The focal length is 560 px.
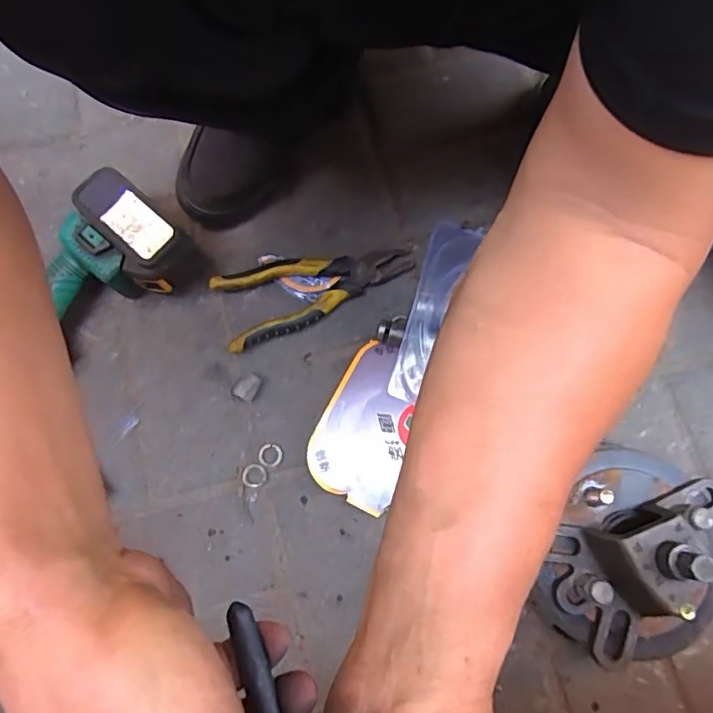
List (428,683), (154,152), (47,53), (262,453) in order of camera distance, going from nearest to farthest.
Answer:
(428,683) → (47,53) → (262,453) → (154,152)

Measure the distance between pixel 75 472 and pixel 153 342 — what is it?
366mm

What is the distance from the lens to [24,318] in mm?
203

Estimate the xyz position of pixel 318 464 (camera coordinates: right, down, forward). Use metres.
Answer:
(-0.035, 0.098, 0.508)

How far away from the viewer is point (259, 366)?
0.534 m

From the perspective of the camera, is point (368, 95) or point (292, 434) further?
point (368, 95)

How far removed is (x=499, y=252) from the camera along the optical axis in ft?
0.865

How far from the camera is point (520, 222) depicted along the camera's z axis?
261 mm

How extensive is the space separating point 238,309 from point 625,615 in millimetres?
426

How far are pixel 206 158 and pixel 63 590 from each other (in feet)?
1.505

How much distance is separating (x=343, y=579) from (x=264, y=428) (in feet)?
0.500

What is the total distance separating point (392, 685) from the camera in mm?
219

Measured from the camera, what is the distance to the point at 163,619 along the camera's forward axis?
0.529ft

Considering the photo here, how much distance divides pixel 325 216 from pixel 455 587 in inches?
16.64

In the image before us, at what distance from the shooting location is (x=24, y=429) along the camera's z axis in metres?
0.182

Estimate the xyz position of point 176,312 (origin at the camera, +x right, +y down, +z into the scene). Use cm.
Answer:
(-17.7, -4.4, 54.5)

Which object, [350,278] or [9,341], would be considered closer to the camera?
[9,341]

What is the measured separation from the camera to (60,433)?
0.196 m

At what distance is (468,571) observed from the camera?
225 millimetres

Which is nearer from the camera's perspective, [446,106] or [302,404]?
[302,404]

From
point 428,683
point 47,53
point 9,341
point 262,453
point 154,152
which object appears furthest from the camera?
point 154,152

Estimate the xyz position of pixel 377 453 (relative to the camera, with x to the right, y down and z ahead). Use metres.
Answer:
(0.019, 0.089, 0.514)

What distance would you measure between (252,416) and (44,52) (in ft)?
1.133
